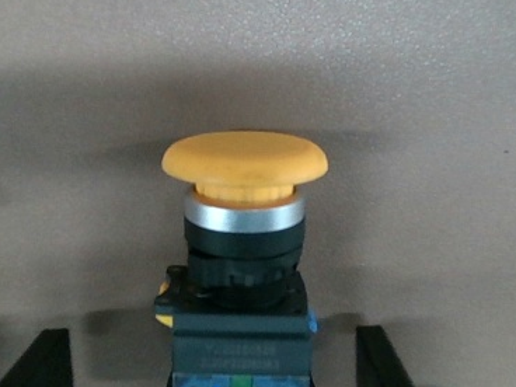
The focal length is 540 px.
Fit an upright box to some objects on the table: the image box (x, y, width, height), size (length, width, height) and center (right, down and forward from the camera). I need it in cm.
yellow push button switch: [163, 130, 165, 78], [3.9, 1.6, 2.4], [-0.3, -0.7, 13.8] cm

